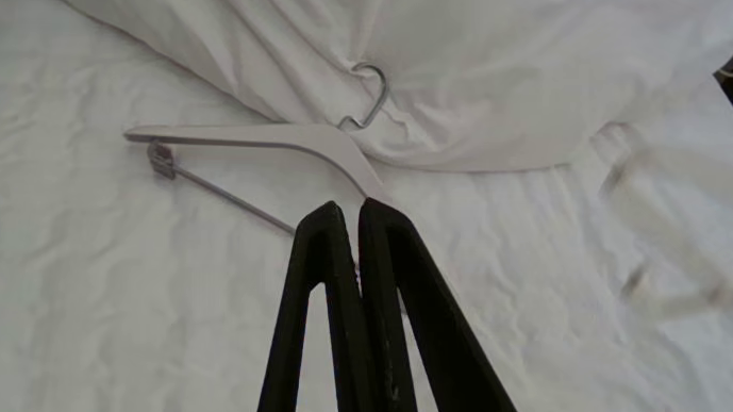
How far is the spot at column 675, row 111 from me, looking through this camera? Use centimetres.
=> 111.5
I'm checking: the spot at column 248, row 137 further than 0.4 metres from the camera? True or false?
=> True.
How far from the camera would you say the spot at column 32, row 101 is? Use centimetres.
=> 84.6
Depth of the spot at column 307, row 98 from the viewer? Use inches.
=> 34.1
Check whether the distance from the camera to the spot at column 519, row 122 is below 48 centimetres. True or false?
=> False.
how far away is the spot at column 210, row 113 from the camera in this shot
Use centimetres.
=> 90.1
